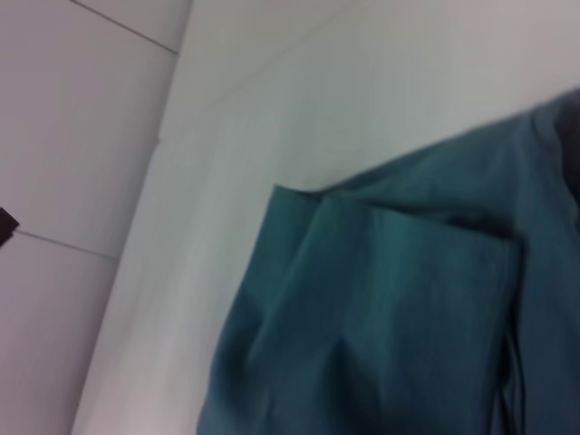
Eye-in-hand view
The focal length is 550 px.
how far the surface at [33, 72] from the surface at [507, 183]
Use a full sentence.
Measured in 3D, the distance from the surface at [33, 72] to the surface at [507, 183] is 86.4cm.
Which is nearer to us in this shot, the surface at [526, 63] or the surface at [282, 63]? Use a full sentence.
Comparing how far the surface at [526, 63] and the surface at [282, 63] are from the camera, the nearer is the surface at [526, 63].
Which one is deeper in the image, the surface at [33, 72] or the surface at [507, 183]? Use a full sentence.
In terms of distance to the camera, between the surface at [507, 183] and the surface at [33, 72] the larger belongs to the surface at [33, 72].
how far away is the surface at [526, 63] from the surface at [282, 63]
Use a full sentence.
The real-world distance between the surface at [282, 63] and the surface at [526, 63] is approximately 33.2cm.
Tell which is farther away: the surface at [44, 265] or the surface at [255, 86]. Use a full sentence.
Between the surface at [255, 86] and the surface at [44, 265], the one that lies farther from the camera is the surface at [44, 265].
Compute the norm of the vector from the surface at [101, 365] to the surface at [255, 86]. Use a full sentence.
The surface at [101, 365] and the surface at [255, 86] sit about 48.6cm from each other.
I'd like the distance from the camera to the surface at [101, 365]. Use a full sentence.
Relative to the camera, the surface at [101, 365] sits at a depth of 83.4cm.
